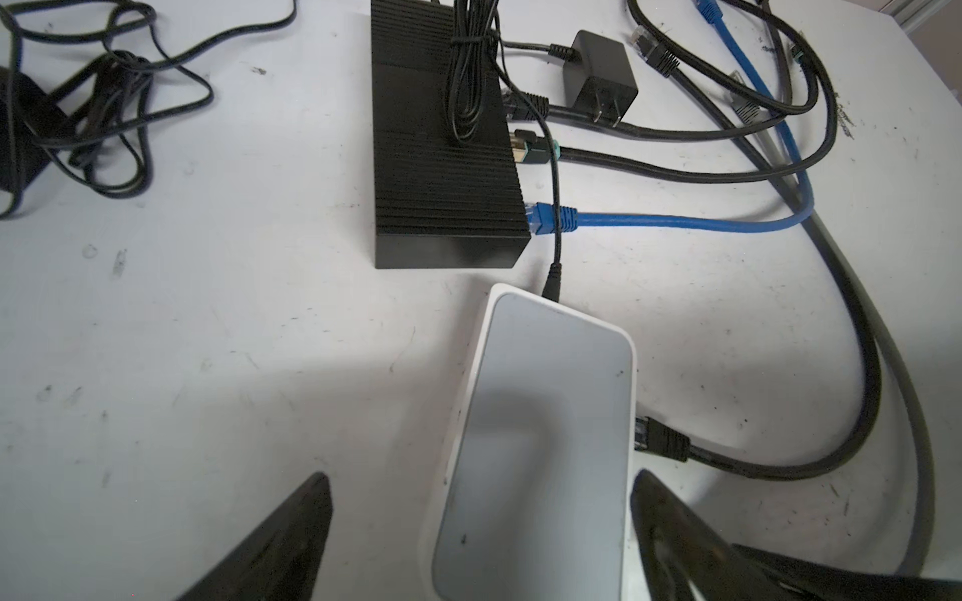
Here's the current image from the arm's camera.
### Estimate the left/right move needed to align the gripper with the ribbed black box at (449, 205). I need it in cm.
1.1 cm to the left.

### In the approach direction, what's the distance between the fingertips and the plug at (599, 78) (cm)?
Looks like 17.1 cm.

### How far is the ribbed black box from where the picture was taken (cm)?
14.3 cm, roughly.

### Calculate the gripper-frame translation, excluding approach, that aligns the gripper with the plug at (599, 78). I need it in cm.
Approximately 7.5 cm to the right and 10.4 cm up.

